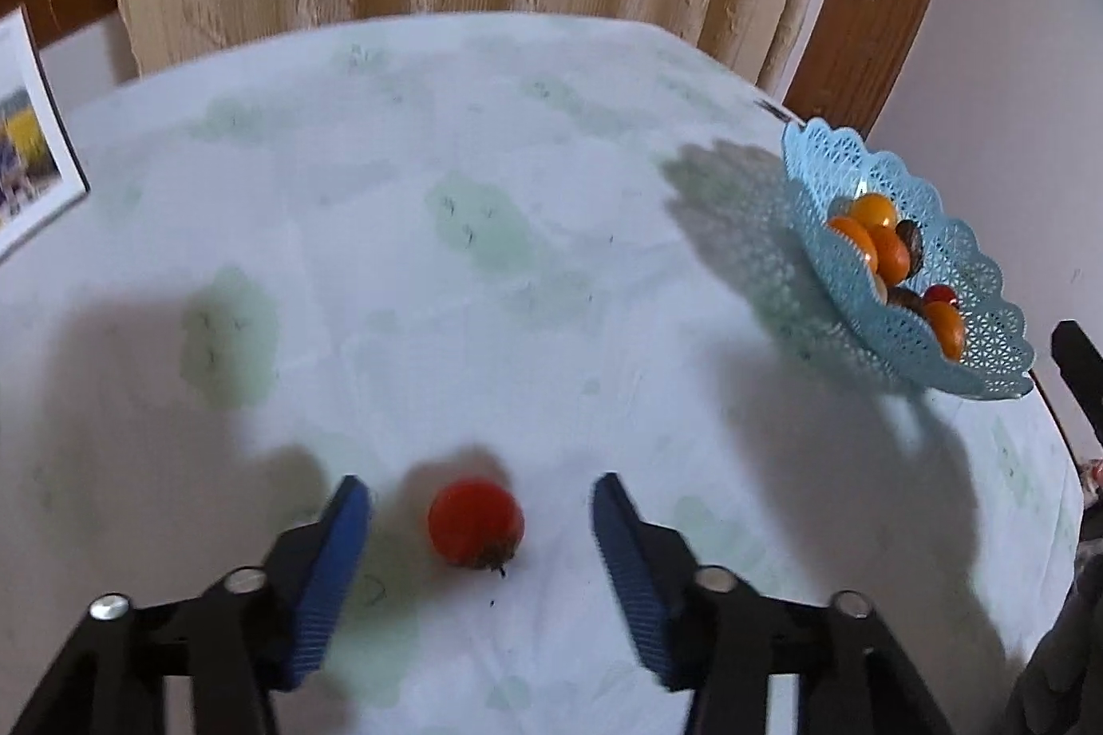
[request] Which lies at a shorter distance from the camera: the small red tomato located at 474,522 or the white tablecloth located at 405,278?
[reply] The small red tomato.
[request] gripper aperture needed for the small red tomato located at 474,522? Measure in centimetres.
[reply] 2.8 centimetres.
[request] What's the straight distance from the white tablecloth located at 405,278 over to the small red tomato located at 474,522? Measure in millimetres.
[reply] 109 millimetres.
